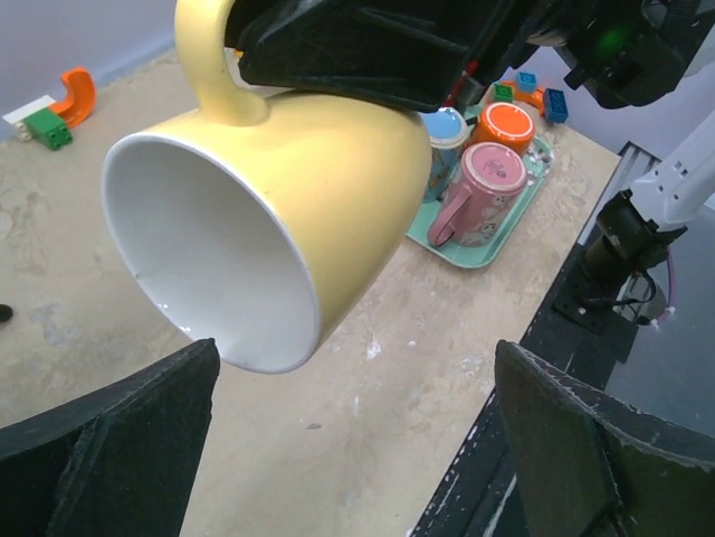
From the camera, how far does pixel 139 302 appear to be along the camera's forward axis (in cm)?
56.0

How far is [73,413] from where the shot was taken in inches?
3.61

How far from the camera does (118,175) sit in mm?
138

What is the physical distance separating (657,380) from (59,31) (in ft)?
2.99

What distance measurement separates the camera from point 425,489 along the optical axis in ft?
1.60

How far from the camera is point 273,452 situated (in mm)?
493

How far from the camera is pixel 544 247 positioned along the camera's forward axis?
0.68 meters

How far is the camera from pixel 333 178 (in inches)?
5.09

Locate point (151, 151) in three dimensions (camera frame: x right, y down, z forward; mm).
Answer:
(-55, -31, 130)

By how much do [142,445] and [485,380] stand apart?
20.00 inches

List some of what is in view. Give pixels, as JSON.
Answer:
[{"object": "mug", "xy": [269, 214]}]

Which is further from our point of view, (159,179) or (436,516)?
(436,516)

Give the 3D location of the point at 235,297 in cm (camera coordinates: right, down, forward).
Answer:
(-4.2, 1.0, 16.9)

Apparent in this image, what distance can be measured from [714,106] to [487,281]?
1.486 feet

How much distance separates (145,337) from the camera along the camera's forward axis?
21.24 inches

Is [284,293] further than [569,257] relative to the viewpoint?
No

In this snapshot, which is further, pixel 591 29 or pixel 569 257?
pixel 569 257

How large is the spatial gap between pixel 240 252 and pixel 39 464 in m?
0.10
